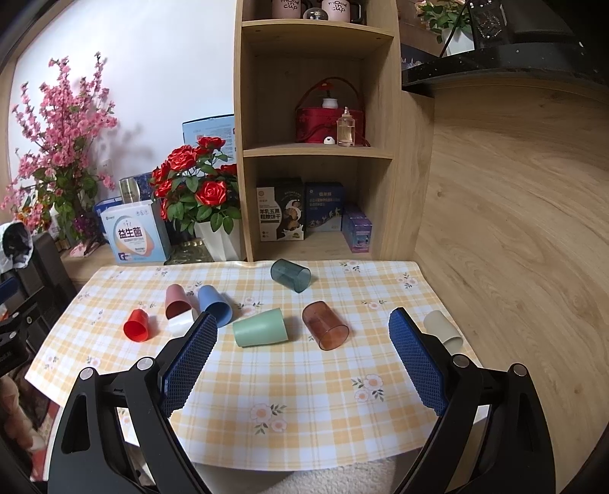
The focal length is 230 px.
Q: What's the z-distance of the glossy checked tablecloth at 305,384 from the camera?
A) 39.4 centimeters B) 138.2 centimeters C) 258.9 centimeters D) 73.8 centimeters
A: A
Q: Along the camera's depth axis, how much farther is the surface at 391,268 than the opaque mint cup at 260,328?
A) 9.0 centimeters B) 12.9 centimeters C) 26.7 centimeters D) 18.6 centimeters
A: C
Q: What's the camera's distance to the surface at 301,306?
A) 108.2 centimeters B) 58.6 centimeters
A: B
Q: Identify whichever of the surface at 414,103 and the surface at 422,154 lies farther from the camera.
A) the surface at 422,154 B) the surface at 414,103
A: A
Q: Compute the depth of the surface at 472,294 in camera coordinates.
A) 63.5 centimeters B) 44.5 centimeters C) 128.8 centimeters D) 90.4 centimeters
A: B
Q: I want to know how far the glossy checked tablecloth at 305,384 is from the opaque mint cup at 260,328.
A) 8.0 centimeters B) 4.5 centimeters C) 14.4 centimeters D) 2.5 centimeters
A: C
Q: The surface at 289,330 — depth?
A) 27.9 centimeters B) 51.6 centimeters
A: B
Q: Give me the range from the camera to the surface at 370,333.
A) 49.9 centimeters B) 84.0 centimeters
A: A
